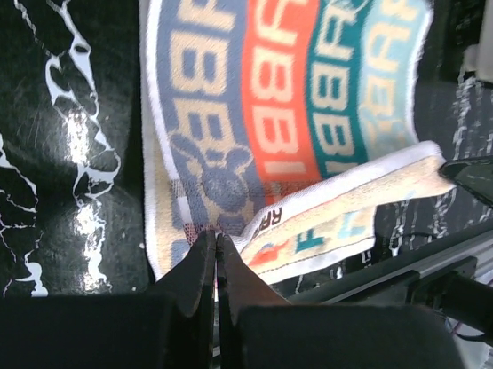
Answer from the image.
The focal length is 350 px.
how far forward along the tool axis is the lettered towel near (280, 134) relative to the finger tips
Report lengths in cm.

11.8 cm

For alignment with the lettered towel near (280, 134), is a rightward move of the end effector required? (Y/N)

Y

